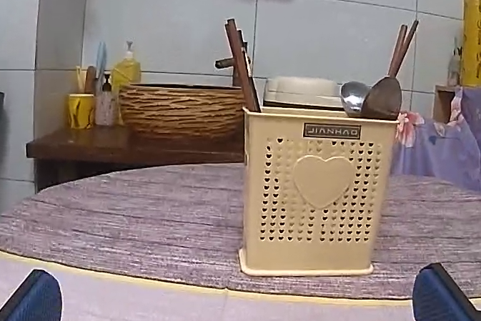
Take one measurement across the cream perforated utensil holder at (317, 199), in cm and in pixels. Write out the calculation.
Actual size ≈ 13.4 cm
Edge pixels: (244, 191), (385, 197)
Apparent size = sqrt((385 - 244)^2 + (197 - 191)^2) = 141 px
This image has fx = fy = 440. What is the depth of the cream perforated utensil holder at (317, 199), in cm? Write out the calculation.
Depth = focal length * actual size / apparent size = 440 * 13.4 / 141 = 41.8 cm
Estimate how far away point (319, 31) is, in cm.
146.4
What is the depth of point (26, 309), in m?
0.090
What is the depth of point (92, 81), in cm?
138.2
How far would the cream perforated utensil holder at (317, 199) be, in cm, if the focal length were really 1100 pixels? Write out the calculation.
Depth = focal length * actual size / apparent size = 1100 * 13.4 / 141 = 104.5 cm
